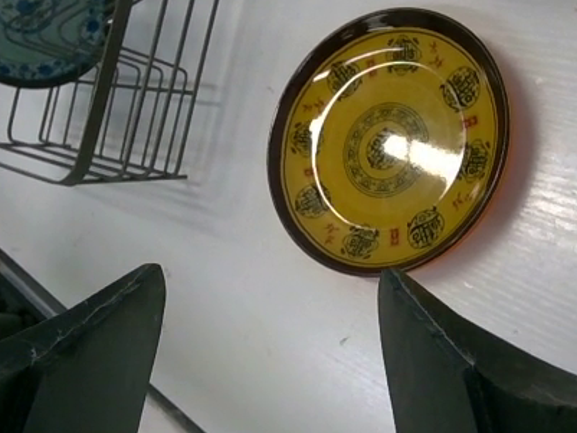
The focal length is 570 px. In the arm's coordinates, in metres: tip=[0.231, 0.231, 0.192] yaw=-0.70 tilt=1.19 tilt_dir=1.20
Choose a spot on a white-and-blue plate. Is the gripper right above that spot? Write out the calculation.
White-and-blue plate: pixel (26, 9)
Spot straight below the gripper: (498, 301)
Offset right in the image ≈ -0.359 m
Offset up in the image ≈ 0.253 m
Image right, in the arm's axes = (cos(yaw), sin(yaw)) = (cos(-0.70), sin(-0.70)) = (0.765, -0.644)
Image up, in the arm's axes = (-sin(yaw), cos(yaw)) = (0.644, 0.765)
Move = offset right · image right + offset up · image up = -0.359 · (0.765, -0.644) + 0.253 · (0.644, 0.765) = (-0.112, 0.425) m
New position = tip + move = (0.231, 0.231) + (-0.112, 0.425) = (0.119, 0.656) m
Distance to move = √((-0.112)² + 0.425²) = 0.440 m
Lined up (within 0.02 m)? 0.440 ≥ 0.02, so no
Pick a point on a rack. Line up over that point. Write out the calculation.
Rack: pixel (115, 135)
Spot straight below the gripper: (498, 301)
Offset right in the image ≈ -0.324 m
Offset up in the image ≈ 0.150 m
Image right, in the arm's axes = (cos(yaw), sin(yaw)) = (cos(-0.70), sin(-0.70)) = (0.765, -0.644)
Image up, in the arm's axes = (-sin(yaw), cos(yaw)) = (0.644, 0.765)
Move = offset right · image right + offset up · image up = -0.324 · (0.765, -0.644) + 0.150 · (0.644, 0.765) = (-0.151, 0.323) m
New position = tip + move = (0.231, 0.231) + (-0.151, 0.323) = (0.080, 0.554) m
Distance to move = √((-0.151)² + 0.323²) = 0.357 m
Lined up to begin with (within 0.02 m)? 0.357 ≥ 0.02, so no
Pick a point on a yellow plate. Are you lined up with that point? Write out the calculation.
Yellow plate: pixel (387, 147)
Spot straight below the gripper: (498, 301)
Offset right in the image ≈ -0.052 m
Offset up in the image ≈ 0.087 m
Image right, in the arm's axes = (cos(yaw), sin(yaw)) = (cos(-0.70), sin(-0.70)) = (0.765, -0.644)
Image up, in the arm's axes = (-sin(yaw), cos(yaw)) = (0.644, 0.765)
Move = offset right · image right + offset up · image up = -0.052 · (0.765, -0.644) + 0.087 · (0.644, 0.765) = (0.016, 0.100) m
New position = tip + move = (0.231, 0.231) + (0.016, 0.100) = (0.247, 0.331) m
Distance to move = √(0.016² + 0.100²) = 0.101 m
Lined up (within 0.02 m)? 0.101 ≥ 0.02, so no
